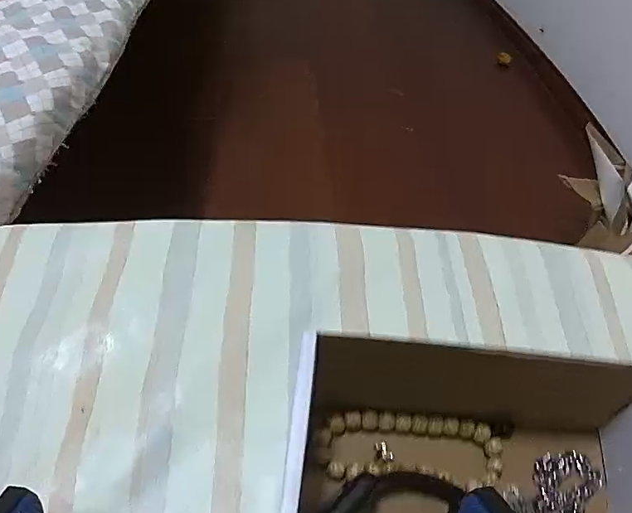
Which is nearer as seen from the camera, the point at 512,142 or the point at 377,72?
the point at 512,142

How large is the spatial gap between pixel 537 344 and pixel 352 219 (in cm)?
71.6

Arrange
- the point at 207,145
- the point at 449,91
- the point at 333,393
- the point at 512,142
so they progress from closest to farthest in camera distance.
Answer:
the point at 333,393
the point at 207,145
the point at 512,142
the point at 449,91

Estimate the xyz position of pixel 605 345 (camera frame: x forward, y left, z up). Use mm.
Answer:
(284, -186, -48)

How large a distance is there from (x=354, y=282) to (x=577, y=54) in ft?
4.495

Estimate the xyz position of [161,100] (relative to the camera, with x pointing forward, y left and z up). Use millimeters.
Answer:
(1231, 383, 414)

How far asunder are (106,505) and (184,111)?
1.129 meters

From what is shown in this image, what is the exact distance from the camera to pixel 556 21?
1342mm

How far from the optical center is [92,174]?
1.030 meters

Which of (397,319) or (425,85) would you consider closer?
(397,319)

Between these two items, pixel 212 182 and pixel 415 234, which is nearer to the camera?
pixel 415 234

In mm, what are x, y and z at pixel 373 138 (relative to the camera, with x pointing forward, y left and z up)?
(1163, -137, 276)

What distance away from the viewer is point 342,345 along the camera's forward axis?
196mm

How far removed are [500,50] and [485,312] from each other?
1603mm

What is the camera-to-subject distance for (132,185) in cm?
101.1

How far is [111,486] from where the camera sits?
0.208 meters

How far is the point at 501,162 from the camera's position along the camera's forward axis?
1.156 metres

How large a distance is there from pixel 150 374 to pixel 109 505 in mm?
73

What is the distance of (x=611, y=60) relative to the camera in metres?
1.105

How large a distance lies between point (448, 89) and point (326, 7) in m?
0.638

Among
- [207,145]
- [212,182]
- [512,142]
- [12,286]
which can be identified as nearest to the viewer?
[12,286]

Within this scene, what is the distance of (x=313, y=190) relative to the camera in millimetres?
1029

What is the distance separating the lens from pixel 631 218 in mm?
744
